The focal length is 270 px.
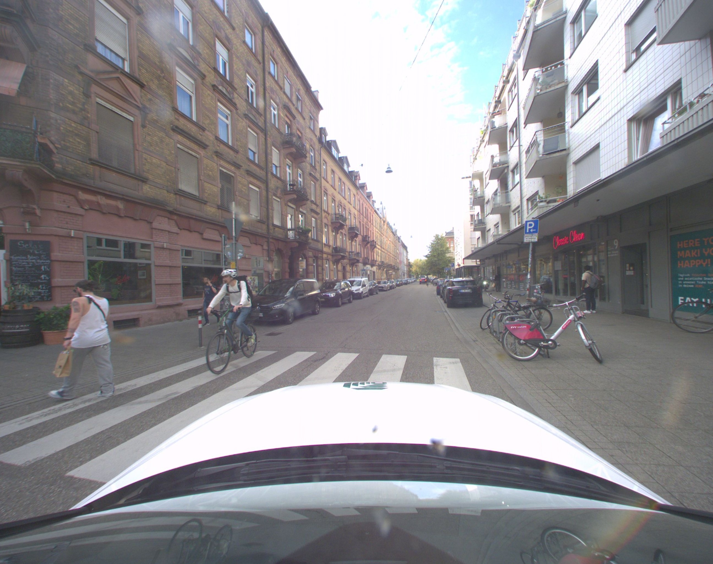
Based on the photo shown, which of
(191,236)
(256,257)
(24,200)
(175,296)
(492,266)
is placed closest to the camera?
(24,200)

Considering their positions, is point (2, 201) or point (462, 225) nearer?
point (2, 201)

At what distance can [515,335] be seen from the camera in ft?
16.2

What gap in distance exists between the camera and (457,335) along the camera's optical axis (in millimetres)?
7390

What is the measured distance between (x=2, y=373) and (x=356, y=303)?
15.3 m

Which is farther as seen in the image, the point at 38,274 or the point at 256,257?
the point at 256,257

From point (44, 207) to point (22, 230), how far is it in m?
0.76

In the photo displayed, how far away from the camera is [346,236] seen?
115ft

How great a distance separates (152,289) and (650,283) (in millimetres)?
16350

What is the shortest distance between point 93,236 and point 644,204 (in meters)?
16.6

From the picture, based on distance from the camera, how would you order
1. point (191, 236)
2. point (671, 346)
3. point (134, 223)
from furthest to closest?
point (191, 236) > point (134, 223) > point (671, 346)

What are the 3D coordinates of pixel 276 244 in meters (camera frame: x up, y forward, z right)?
(2.43, 18.26, -5.83)

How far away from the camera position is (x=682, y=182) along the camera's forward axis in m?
6.28

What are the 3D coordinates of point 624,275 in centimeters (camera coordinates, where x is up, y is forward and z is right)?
(15, 882, 871)

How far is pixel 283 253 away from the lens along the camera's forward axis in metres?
19.3

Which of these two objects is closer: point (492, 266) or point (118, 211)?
point (118, 211)

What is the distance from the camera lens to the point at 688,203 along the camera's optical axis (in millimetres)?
6481

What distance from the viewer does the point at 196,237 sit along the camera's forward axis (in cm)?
1221

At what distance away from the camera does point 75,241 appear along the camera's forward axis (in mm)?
7820

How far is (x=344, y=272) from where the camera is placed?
3450cm

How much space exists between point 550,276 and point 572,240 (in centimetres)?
357

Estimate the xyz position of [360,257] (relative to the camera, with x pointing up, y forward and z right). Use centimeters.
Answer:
(358, 4185, -10)

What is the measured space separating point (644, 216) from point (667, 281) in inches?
80.2
